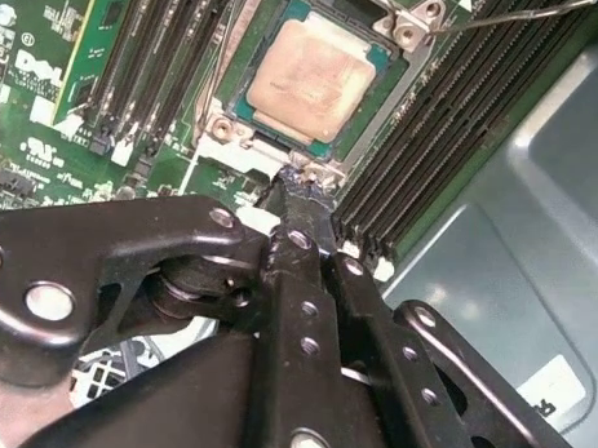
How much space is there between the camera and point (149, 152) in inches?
8.63

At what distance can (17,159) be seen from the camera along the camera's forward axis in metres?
0.231

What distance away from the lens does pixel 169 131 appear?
226mm

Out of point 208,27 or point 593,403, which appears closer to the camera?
point 593,403

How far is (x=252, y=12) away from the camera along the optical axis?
201 millimetres

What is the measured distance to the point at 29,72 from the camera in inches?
8.26

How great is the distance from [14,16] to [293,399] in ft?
0.663

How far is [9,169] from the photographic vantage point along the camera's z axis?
23.3 centimetres

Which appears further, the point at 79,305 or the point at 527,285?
the point at 527,285

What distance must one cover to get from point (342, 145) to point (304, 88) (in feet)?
0.117

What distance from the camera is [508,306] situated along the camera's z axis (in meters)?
0.196

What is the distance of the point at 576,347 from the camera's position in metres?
0.163

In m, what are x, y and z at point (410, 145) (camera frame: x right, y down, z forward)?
(0.049, -0.035, 0.236)

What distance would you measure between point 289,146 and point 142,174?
71 mm

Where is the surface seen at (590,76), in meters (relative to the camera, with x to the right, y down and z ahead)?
(0.117, -0.059, 0.215)

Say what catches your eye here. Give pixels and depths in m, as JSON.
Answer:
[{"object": "cpu", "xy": [311, 81], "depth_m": 0.210}]

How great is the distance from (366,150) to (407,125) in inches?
0.83

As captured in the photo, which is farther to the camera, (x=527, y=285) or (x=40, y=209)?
(x=527, y=285)
